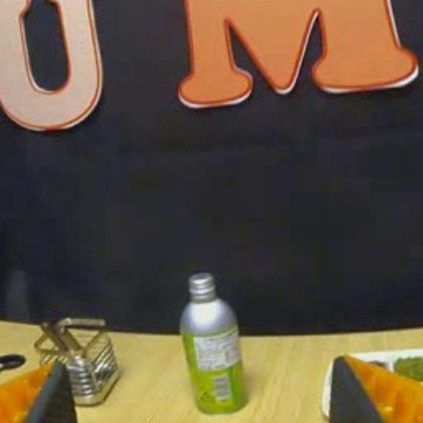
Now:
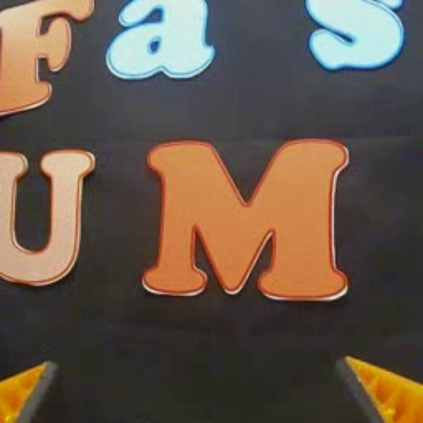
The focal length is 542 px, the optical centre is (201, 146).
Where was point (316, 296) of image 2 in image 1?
[384, 83]
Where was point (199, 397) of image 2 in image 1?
[267, 226]
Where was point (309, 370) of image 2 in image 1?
[394, 174]
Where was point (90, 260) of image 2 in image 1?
[117, 83]
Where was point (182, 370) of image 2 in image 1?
[244, 196]
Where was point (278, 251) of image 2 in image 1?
[329, 35]
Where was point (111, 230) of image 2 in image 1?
[133, 44]
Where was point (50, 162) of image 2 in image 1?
out of view
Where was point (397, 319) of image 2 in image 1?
out of view
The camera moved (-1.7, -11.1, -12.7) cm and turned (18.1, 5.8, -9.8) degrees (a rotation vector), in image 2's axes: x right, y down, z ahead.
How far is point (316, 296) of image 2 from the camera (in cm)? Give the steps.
Match in image 1: (384, 83)
Lens distortion: too large to triangulate
Depth ≈ 86.9 cm
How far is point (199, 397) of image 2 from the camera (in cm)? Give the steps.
Match in image 1: (267, 226)
Lens distortion: too large to triangulate
Depth ≈ 88.0 cm
